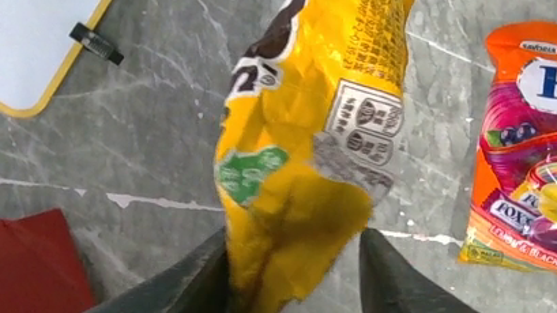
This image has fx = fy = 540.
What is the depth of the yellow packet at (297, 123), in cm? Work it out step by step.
True size ~ 3.5 cm
Edges: (225, 112), (396, 139)
Size in the image = sqrt((396 - 225)**2 + (139 - 112)**2) = 173 px
Distance from the camera = focal length * true size / size in the image = 540 * 3.5 / 173 = 10.9 cm
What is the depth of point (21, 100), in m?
0.397
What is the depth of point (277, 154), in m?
0.104
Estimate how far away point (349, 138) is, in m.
0.109
